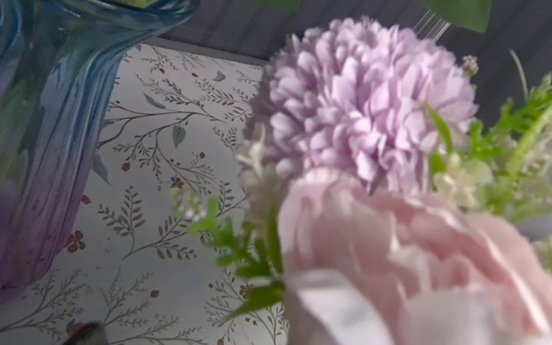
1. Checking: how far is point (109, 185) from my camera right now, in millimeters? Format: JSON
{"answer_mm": 416}
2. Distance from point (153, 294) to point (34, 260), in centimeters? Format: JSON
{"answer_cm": 9.6}
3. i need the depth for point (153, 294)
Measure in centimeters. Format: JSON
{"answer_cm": 38.0}
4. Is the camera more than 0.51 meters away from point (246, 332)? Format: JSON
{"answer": false}
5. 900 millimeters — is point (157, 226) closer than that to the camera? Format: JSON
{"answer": true}
